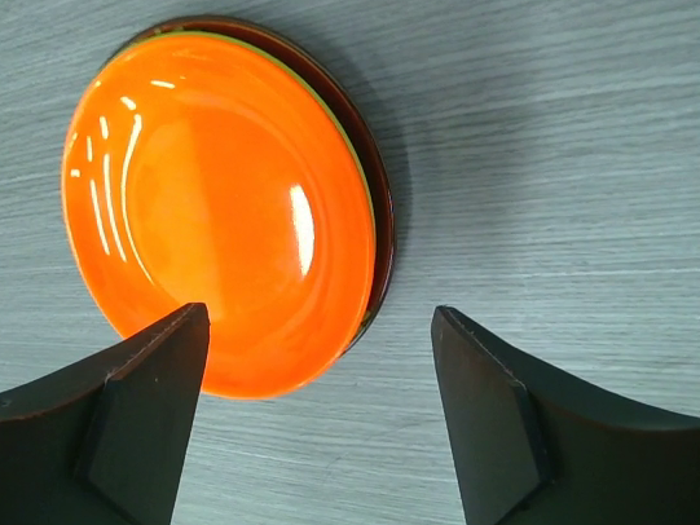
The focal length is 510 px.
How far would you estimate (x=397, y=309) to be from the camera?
0.221 metres

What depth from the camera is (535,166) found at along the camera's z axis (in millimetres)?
184

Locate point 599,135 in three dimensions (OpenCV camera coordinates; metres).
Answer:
(0.084, -0.043, 0.174)

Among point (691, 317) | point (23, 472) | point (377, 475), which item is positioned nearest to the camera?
point (23, 472)

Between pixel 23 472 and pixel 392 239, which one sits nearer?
pixel 23 472

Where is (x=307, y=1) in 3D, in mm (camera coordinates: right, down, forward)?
(-16, -99, 189)

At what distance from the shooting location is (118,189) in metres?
0.224

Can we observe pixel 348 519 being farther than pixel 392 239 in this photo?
Yes

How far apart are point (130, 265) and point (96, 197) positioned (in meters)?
0.036

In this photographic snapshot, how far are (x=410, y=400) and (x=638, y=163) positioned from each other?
0.439ft

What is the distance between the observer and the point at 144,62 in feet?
0.621

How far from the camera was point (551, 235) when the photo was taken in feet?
0.624

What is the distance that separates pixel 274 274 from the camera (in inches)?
8.29

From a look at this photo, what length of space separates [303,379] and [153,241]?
96 millimetres

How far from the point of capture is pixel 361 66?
19.1 cm

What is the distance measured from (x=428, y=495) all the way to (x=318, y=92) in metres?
0.195

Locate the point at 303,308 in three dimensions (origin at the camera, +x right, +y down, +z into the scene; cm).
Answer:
(-1.9, 1.9, 20.6)

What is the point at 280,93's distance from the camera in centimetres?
17.4

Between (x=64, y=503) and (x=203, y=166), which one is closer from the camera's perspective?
(x=64, y=503)

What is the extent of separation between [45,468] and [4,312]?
31.0 centimetres

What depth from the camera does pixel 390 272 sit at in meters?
0.204

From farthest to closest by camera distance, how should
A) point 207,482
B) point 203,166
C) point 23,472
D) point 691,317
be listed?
point 207,482 > point 203,166 > point 691,317 > point 23,472

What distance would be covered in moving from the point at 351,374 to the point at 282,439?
6.2 cm
